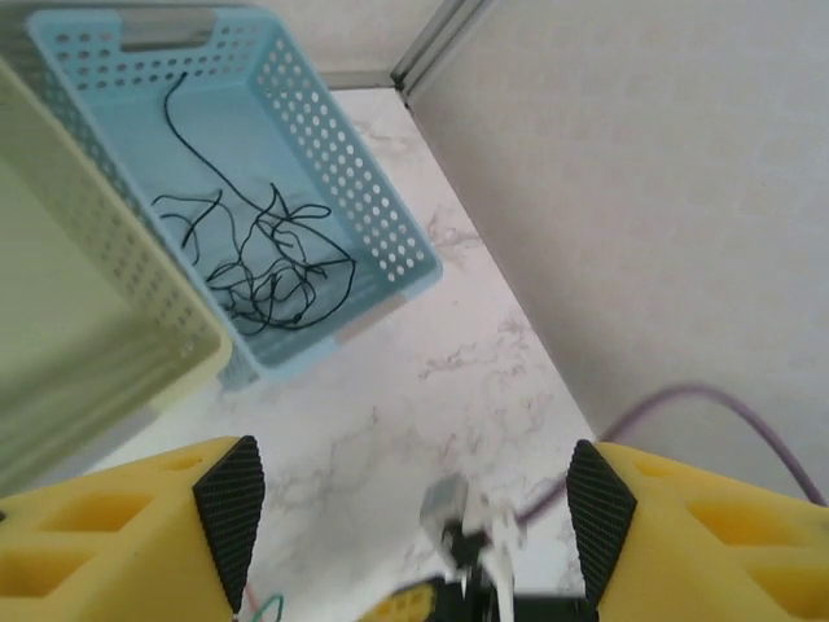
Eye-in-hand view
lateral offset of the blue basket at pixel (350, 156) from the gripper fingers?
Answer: left by 6.7 centimetres
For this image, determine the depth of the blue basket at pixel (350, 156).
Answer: approx. 47.5 centimetres
